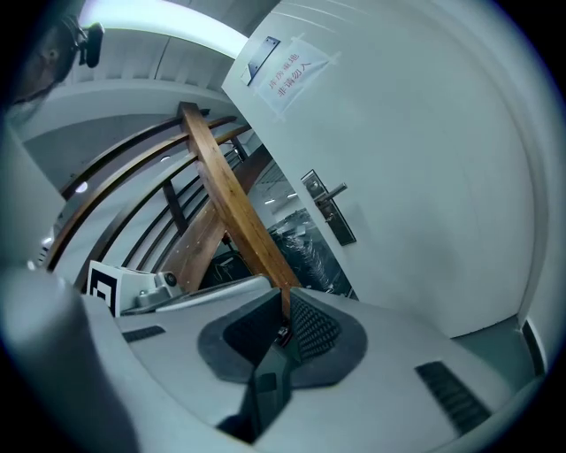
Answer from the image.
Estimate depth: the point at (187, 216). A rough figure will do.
185 cm
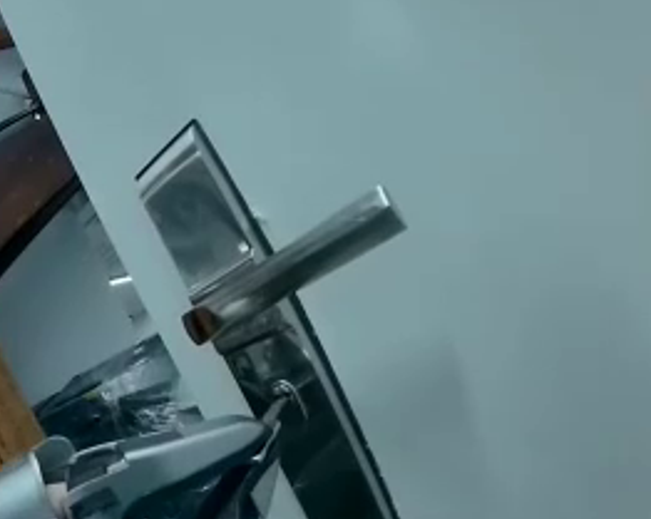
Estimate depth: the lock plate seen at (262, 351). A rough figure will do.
24 cm
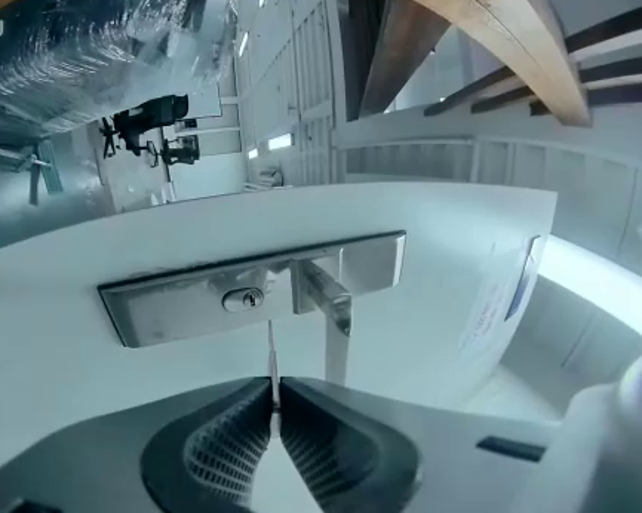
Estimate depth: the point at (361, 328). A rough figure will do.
33 cm
